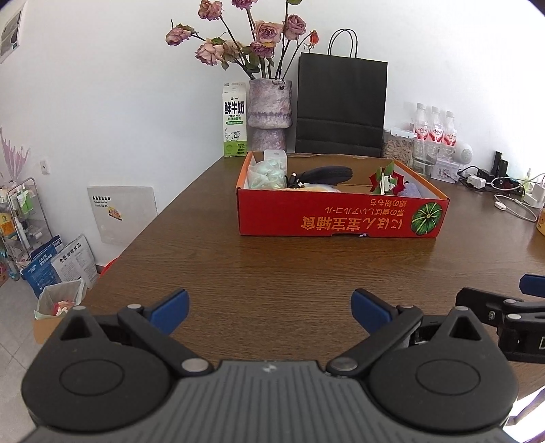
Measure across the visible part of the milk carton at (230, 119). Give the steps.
Actual span ≈ 7.1 cm
Edges: (222, 120), (246, 119)
Apparent span = √((246 − 222)² + (120 − 119)²) = 24 px
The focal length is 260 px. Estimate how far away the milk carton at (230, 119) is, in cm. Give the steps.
Distance = focal length × actual span / apparent span = 260 × 7.1 / 24 = 76.9 cm
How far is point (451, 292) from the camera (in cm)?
25.6
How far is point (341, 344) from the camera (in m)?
0.209
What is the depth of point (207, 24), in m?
0.642
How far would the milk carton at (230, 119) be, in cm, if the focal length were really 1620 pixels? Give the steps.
Distance = focal length × actual span / apparent span = 1620 × 7.1 / 24 = 479.2 cm
